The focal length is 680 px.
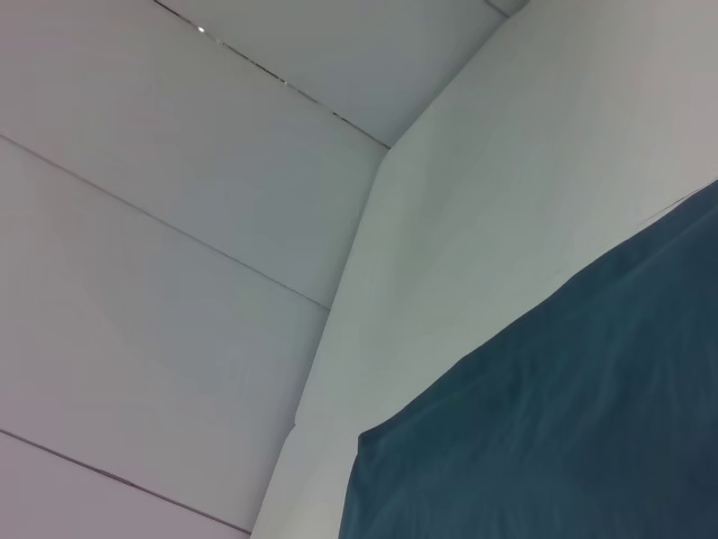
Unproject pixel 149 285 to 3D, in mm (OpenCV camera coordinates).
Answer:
(-340, 22, 1073)

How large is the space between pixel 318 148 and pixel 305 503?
72.9 cm

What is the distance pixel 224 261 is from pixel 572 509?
844 mm

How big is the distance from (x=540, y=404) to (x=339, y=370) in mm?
523

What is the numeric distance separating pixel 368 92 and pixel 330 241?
29.9cm

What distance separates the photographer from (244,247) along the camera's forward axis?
1186 mm

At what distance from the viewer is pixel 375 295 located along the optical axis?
3.334ft

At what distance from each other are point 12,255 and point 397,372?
1.962 ft

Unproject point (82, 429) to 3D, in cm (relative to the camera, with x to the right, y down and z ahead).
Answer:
(-38.7, 21.5, 93.5)

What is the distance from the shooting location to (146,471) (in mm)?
953

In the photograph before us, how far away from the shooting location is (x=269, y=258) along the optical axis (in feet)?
3.958

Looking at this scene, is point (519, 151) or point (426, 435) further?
point (519, 151)

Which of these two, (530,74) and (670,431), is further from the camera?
(530,74)

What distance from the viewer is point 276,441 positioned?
106.8 centimetres

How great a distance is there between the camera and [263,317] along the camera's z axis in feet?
3.787

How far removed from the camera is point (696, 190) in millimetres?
465

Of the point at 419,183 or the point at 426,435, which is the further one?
the point at 419,183

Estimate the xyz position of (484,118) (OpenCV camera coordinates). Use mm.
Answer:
(167, -218, 968)

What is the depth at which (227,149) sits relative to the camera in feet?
4.047

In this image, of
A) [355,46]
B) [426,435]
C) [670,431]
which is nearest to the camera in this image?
[670,431]

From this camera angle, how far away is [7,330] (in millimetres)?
941

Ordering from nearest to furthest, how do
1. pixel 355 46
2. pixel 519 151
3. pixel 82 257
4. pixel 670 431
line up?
pixel 670 431 → pixel 519 151 → pixel 82 257 → pixel 355 46

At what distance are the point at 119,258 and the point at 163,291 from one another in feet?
0.271
